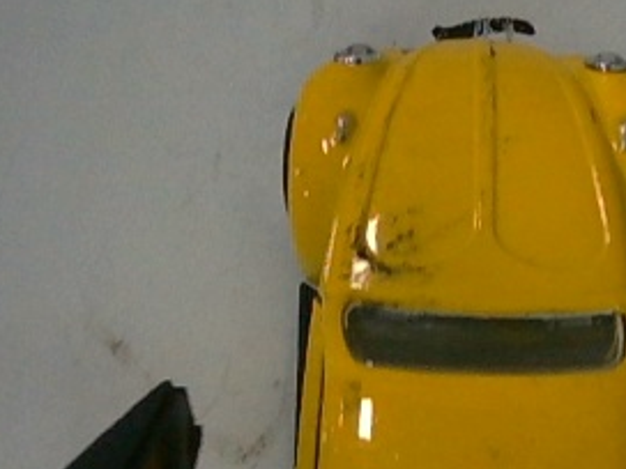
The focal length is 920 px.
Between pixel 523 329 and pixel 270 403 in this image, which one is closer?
pixel 523 329

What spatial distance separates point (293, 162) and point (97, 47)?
1.77 inches

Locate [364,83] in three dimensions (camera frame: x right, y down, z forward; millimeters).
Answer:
(6, -18, 109)

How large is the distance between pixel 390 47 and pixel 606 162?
0.04 m

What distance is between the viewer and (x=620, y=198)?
102 mm

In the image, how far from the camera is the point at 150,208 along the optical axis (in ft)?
0.45

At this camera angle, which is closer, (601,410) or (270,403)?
(601,410)

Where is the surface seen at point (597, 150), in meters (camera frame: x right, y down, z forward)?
(0.033, -0.010, 0.103)

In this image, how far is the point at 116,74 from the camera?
0.14 metres

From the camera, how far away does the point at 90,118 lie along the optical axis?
0.14 metres

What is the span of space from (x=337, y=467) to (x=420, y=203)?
30 millimetres

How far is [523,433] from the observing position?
95 mm

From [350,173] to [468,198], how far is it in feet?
0.05

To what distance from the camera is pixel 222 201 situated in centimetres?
13.5

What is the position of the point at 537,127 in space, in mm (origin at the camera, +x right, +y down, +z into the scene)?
(26, -12, 103)

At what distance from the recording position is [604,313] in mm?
98

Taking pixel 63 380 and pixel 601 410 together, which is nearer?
pixel 601 410

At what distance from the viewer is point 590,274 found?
0.10m

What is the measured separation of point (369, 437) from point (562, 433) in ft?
0.07

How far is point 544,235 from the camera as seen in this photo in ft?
0.33
